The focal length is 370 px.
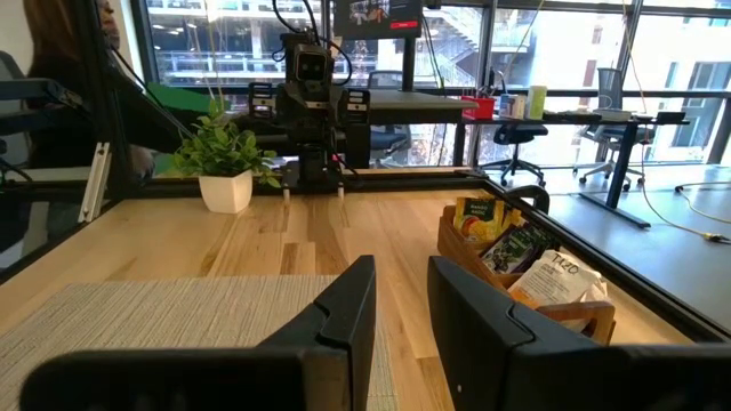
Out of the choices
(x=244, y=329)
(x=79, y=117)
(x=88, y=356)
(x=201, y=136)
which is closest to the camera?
(x=88, y=356)

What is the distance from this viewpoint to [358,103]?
22.89 inches

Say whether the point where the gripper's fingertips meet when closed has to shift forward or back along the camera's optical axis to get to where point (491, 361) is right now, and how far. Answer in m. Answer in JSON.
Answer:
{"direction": "back", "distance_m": 0.046}

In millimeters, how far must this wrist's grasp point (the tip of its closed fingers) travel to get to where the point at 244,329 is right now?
302

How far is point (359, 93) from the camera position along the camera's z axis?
0.576 metres

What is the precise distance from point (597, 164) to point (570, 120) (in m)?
1.516

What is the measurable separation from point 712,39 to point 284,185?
451.3cm

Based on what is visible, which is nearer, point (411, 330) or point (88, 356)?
point (88, 356)

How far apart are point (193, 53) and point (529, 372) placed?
3721 mm

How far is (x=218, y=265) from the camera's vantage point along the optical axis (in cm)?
47.4

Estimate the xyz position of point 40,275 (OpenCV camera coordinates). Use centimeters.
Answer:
(-40.1, 8.3, 44.1)

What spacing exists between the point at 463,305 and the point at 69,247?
2.044 feet

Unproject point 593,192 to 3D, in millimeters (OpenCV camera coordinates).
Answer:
(2032, -136, 3389)

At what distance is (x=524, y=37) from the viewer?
10.928 feet

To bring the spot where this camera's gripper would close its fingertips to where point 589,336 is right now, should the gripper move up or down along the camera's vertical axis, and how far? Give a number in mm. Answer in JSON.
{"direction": "down", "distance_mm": 92}

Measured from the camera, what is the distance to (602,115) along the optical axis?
8.278ft

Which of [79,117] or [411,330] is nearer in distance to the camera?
[411,330]

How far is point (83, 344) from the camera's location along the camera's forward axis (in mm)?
333

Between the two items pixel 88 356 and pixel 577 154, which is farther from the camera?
pixel 577 154

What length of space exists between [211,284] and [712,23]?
4743 mm

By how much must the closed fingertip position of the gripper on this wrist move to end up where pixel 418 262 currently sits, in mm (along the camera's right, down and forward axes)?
(51, 55, 389)

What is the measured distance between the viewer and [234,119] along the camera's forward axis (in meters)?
0.616

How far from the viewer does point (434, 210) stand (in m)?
0.680

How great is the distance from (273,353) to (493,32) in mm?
3797

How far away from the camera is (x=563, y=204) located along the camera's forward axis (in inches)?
124.98

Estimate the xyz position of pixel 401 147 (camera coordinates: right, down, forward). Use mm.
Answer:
(255, -530, 3312)

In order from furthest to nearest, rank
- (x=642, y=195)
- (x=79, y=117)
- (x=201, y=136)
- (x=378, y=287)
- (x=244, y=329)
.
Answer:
1. (x=642, y=195)
2. (x=79, y=117)
3. (x=201, y=136)
4. (x=378, y=287)
5. (x=244, y=329)
